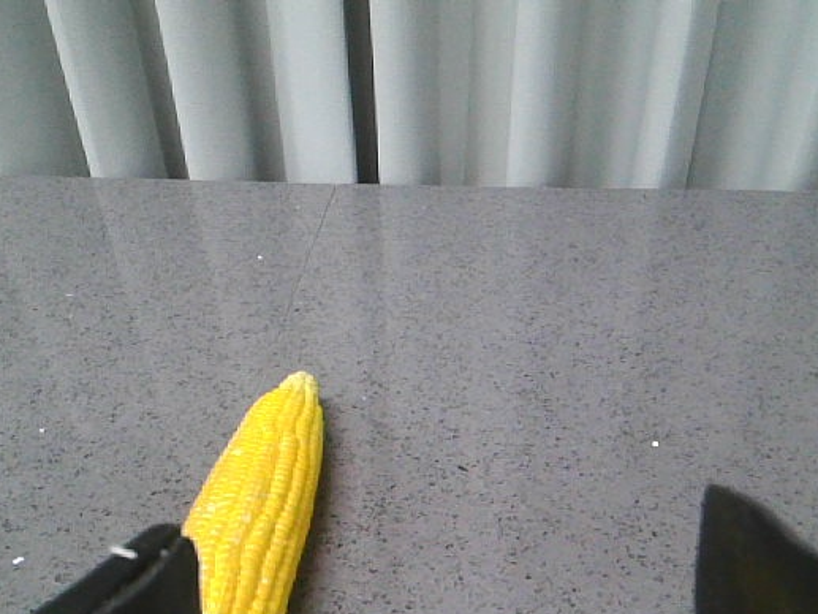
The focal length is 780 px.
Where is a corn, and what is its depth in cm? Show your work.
Location: (247, 523)
Opposite edges: (187, 518), (302, 547)
Apparent size = √((302 − 187)² + (547 − 518)²) = 119 px
True size ≈ 4.9 cm
Distance = focal length × true size ÷ apparent size = 780 × 4.9 ÷ 119 = 32.1 cm
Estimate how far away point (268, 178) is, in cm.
73.9
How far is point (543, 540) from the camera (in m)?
0.371
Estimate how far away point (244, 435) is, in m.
0.365
